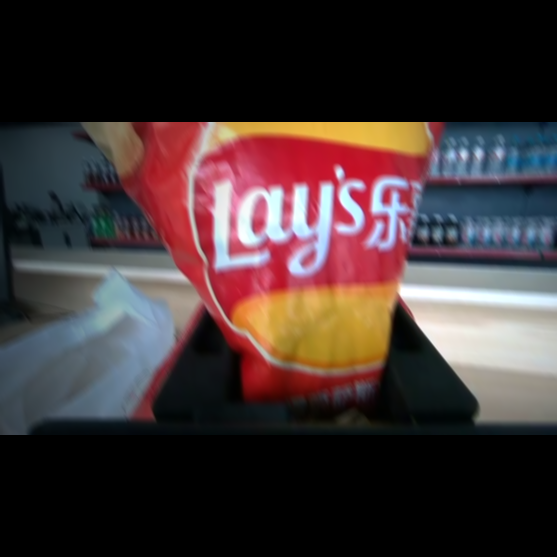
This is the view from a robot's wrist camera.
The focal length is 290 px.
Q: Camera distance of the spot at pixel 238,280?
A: roughly 6.6 cm
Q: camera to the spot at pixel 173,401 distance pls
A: roughly 6.6 cm
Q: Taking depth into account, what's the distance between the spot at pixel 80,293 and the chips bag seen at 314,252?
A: roughly 63.2 cm
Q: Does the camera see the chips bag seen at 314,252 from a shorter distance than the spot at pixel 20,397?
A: yes
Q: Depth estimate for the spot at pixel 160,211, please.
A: roughly 6.8 cm
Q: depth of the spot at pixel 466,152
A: roughly 135.8 cm
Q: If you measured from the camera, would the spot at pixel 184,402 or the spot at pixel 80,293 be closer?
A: the spot at pixel 184,402
